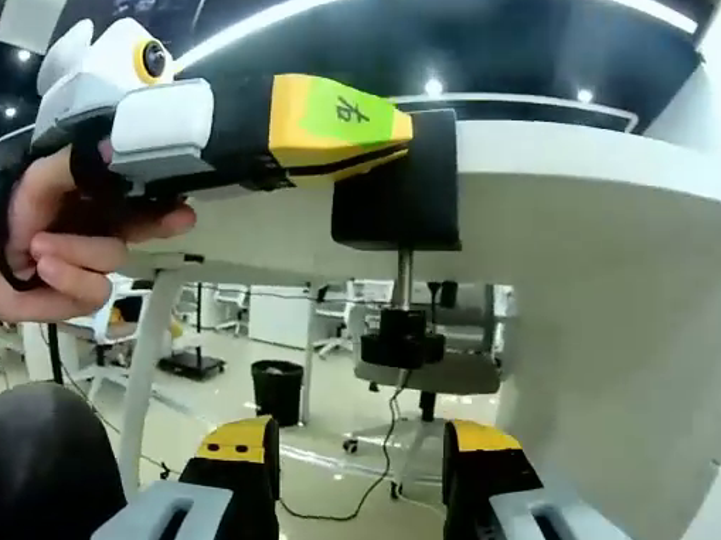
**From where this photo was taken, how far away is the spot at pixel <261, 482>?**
About 2.4 inches.

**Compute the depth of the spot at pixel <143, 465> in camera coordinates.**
Roughly 27.5 inches from the viewpoint.

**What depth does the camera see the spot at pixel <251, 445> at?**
Approximately 3.0 inches.

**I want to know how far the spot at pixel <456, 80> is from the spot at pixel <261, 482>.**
roughly 133.9 inches

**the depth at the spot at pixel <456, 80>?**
101.0 inches, roughly.

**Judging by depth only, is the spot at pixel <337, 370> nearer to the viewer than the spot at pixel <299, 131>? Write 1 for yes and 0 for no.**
0

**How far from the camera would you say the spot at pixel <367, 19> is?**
The depth is 75.2 inches.

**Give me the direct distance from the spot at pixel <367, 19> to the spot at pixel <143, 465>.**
~127.9 inches

